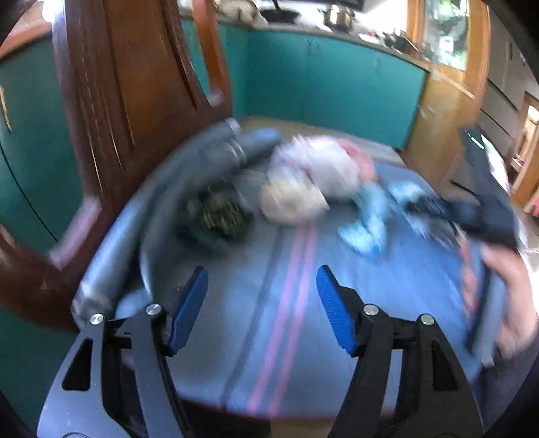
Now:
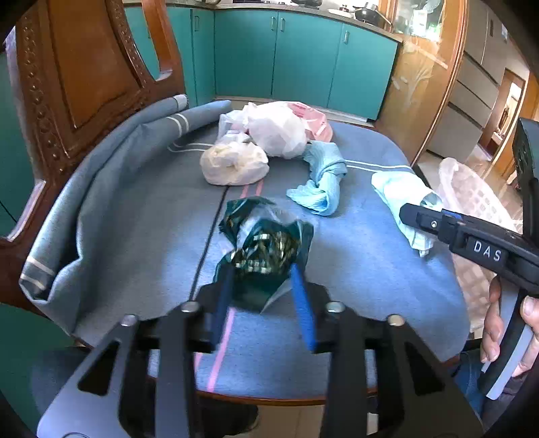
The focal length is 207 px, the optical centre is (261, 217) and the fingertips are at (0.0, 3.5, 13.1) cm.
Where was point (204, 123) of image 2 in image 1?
[256, 153]
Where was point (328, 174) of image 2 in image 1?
[375, 215]
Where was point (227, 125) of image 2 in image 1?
[283, 159]
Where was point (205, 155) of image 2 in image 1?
[266, 191]
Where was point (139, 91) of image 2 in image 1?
[194, 112]
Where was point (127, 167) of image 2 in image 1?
[185, 195]
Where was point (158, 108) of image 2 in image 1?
[213, 133]
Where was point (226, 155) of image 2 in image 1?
[285, 193]
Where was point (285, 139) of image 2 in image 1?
[340, 181]
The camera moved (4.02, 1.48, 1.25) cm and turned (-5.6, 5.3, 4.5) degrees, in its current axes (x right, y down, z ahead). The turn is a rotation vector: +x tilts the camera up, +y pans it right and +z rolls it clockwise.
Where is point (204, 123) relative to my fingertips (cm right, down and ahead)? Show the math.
Match in image 1: (256, 153)
Lens distortion: too large to triangulate
Estimated depth ≈ 27.9 cm
Right of the camera ≈ -8.4 cm
Down from the camera ≈ -13.9 cm
Offset = (right, down, depth) - fingertips = (-8.4, -13.9, 27.9) - (0.0, 3.5, 13.1) = (-8.4, -17.4, 14.8) cm
Between the fingers? no
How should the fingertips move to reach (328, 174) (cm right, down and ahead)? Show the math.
Match in image 1: (375, 215)
Lens distortion: too large to triangulate
Estimated depth ≈ 20.7 cm
Right of the camera ≈ 7.1 cm
Down from the camera ≈ -4.5 cm
Offset = (right, down, depth) - fingertips = (7.1, -4.5, 20.7) - (0.0, 3.5, 13.1) = (7.1, -8.0, 7.6) cm
Between the fingers? no
